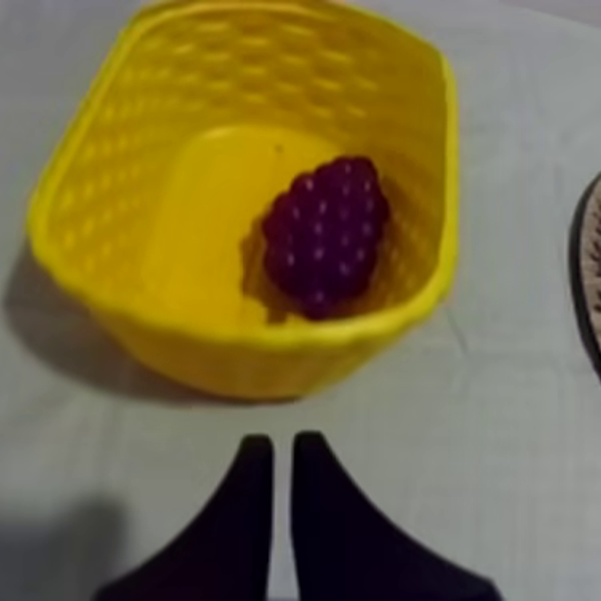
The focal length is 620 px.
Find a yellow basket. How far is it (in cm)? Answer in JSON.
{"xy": [211, 344], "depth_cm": 23.8}
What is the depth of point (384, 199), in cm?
35.0
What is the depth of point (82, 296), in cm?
24.0
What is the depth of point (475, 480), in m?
0.317
